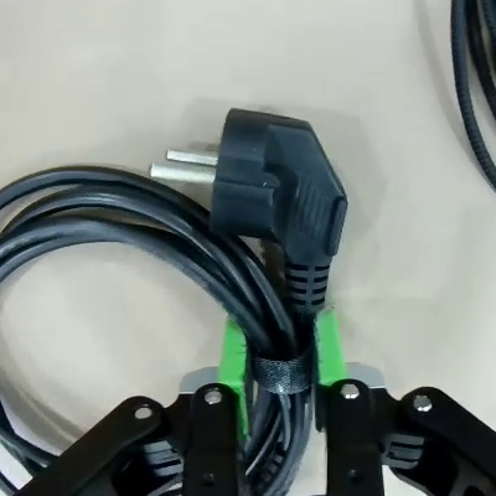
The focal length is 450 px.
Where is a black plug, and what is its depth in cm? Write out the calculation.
Position in the image: (278, 194)
Edge pixels: (238, 235), (322, 147)
Apparent span = √((322 − 238)² + (235 − 147)²) = 122 px
True span ≈ 3.4 cm
Depth = focal length × true span / apparent span = 450 × 3.4 / 122 = 12.5 cm
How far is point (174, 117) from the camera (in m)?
0.138
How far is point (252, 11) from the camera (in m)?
0.132
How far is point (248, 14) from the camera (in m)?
0.132
